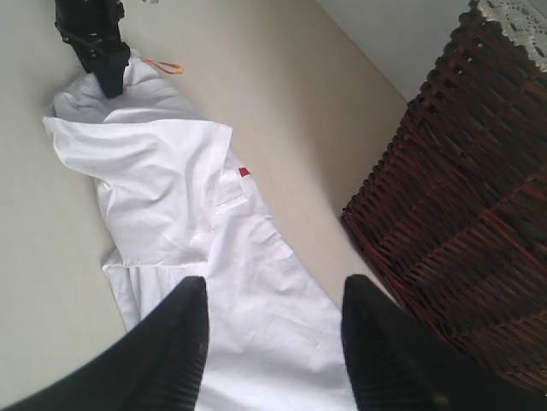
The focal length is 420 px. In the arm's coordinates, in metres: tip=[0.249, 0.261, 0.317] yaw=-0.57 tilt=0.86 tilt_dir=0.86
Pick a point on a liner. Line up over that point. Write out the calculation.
Liner: at (512, 21)
Going straight down, the gripper lands at: (209, 384)
Gap right in the image ~ 0.164 m
Gap up in the image ~ 0.200 m
Image right, in the arm's axes = (cos(yaw), sin(yaw)) = (cos(-0.57), sin(-0.57)) = (0.842, -0.540)
Image up, in the arm's axes = (-sin(yaw), cos(yaw)) = (0.540, 0.842)
Move = gap right * image right + gap up * image up = 0.164 * (0.842, -0.540) + 0.200 * (0.540, 0.842) = (0.246, 0.080) m
Target = tip + move = (0.249, 0.261) + (0.246, 0.080) = (0.495, 0.341) m
Length of the move = sqrt(0.246**2 + 0.080**2) = 0.259 m
Lined up to begin with (within 0.02 m)? 0.259 >= 0.02, so no
